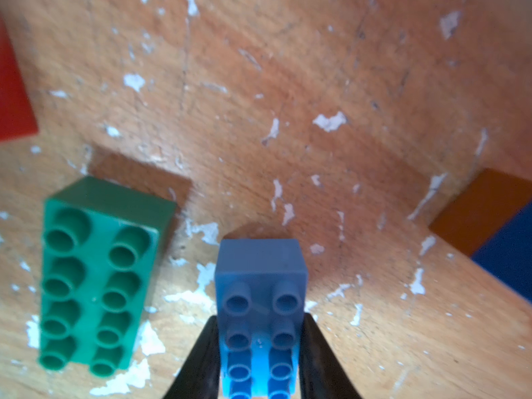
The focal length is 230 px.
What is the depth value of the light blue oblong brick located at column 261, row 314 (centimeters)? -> about 8.0 cm
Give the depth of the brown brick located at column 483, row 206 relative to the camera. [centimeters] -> about 8.5 cm
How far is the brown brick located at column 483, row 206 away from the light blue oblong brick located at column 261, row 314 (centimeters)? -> about 9.1 cm
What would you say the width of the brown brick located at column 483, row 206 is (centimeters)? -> about 1.9 cm
